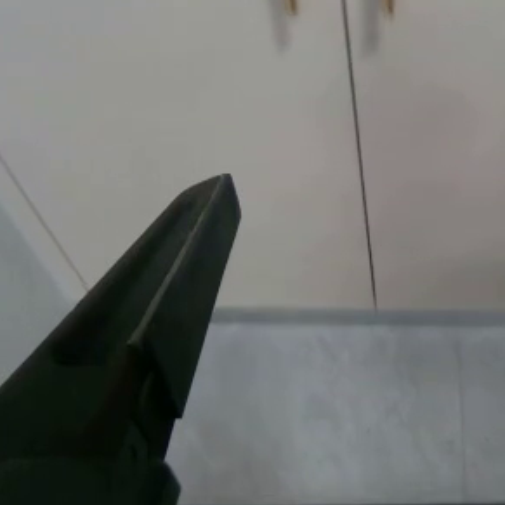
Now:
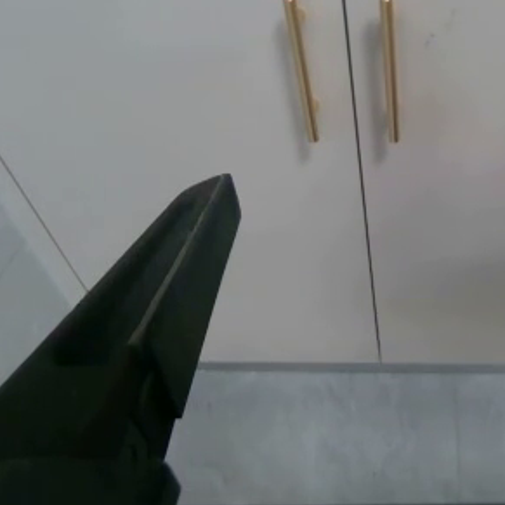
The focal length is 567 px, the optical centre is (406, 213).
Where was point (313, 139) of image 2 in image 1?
[291, 12]
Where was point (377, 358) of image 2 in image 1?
[372, 305]
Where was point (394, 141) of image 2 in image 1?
[389, 19]
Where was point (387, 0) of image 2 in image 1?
out of view
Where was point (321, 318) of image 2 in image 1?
[309, 253]
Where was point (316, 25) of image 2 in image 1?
out of view
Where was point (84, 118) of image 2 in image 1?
out of view
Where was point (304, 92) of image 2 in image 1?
out of view
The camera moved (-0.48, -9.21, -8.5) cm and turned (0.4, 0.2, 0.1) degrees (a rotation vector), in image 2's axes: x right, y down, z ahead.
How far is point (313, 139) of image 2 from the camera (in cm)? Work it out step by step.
In image 1: (291, 12)
Lens distortion: small
Without the rotation = (291, 12) rotated by (-0.4, -0.2, -0.1) degrees = (289, 17)
Disparity in y = 17 − 139 = -122 px
Pixels from centre = 17 − 213 = -196 px
Depth = (focal length × move down − pixels from centre × move ahead) / disparity = (567 × (-9.21) − (-196) × (-8.5)) / (-122) = (-5222.07 − 1666) / (-122) = -6888.07 / (-122) = 56.5 cm
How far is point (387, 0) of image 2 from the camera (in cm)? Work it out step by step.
In image 1: out of view, so can't triangulate
Depth ≈ 46.2 cm
